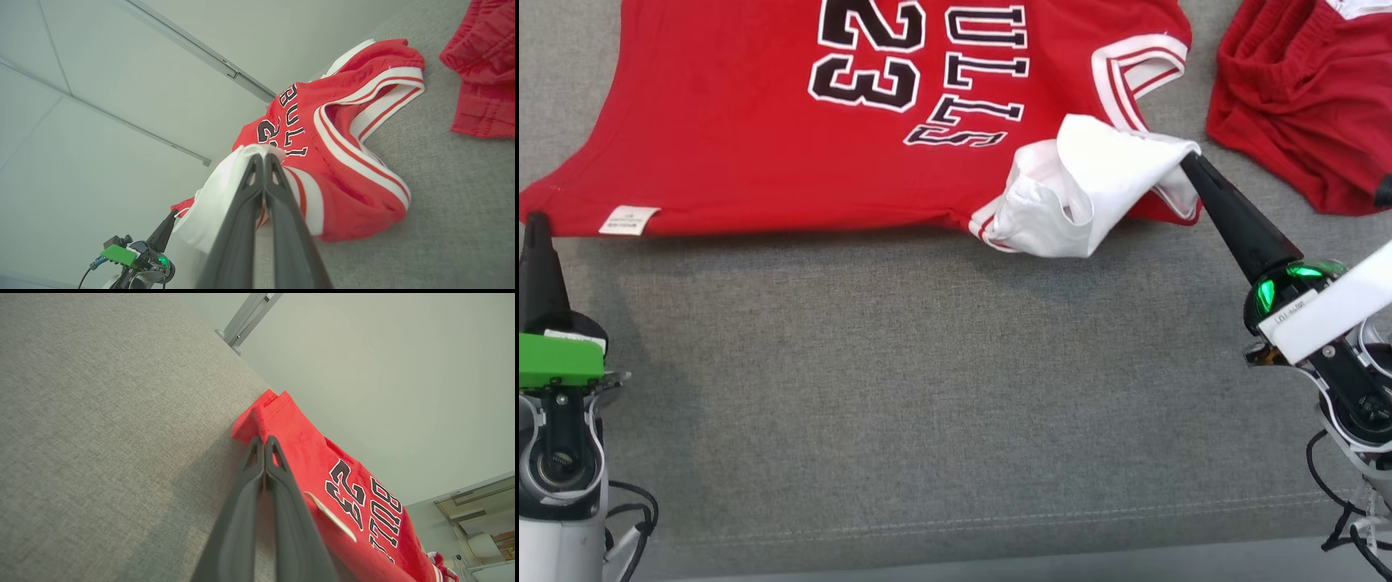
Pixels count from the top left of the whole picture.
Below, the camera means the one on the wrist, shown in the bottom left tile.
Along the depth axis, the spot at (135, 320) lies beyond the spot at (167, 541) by 74 millimetres.
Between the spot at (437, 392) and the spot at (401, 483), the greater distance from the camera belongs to the spot at (401, 483).
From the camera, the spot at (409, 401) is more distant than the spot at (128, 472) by 470 millimetres.
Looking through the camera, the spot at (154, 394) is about 156 millimetres away.
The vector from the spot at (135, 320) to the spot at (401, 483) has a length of 927 millimetres.
